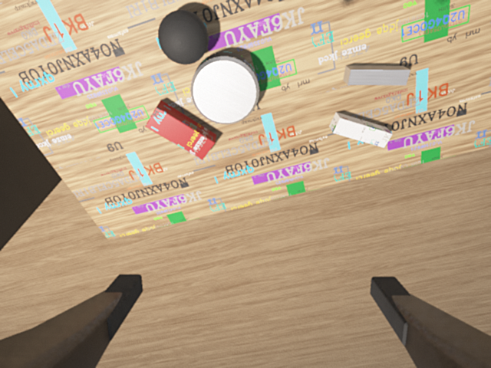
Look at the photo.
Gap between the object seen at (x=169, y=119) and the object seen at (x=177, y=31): 0.064 m
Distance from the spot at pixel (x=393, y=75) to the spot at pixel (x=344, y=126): 0.084 m
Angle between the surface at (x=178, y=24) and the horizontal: 38°
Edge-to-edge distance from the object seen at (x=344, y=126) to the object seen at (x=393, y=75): 0.044 m
